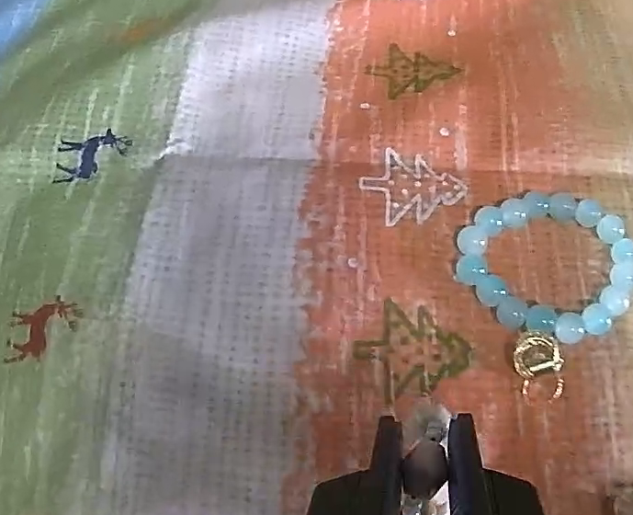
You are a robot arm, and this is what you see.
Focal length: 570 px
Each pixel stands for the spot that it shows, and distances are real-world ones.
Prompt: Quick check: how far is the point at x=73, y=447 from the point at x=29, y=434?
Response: 0.020 m

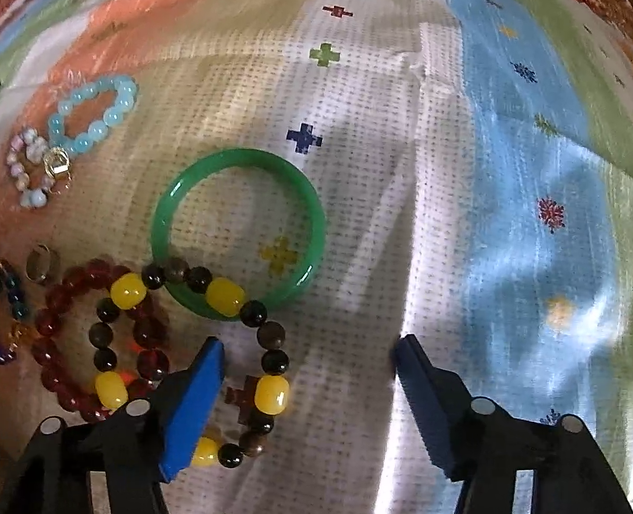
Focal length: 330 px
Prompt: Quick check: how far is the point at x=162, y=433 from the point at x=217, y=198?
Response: 0.098 m

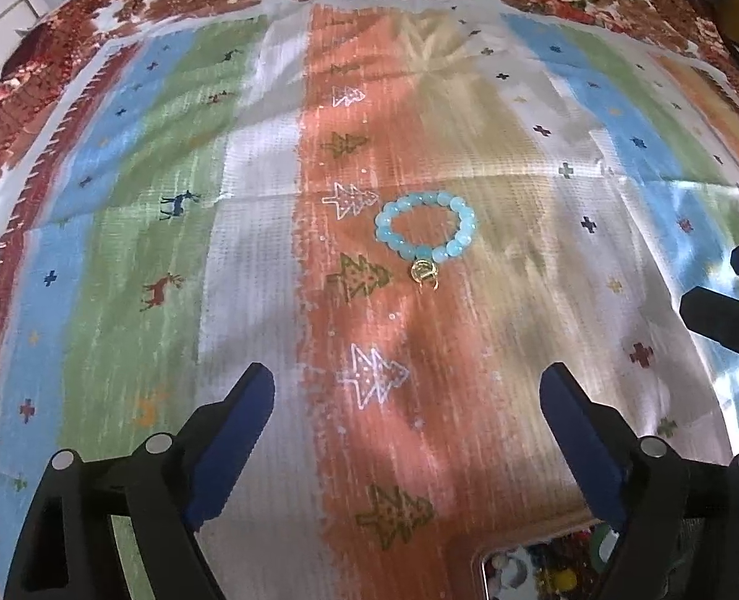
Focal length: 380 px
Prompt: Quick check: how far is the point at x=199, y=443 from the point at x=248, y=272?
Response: 0.184 m

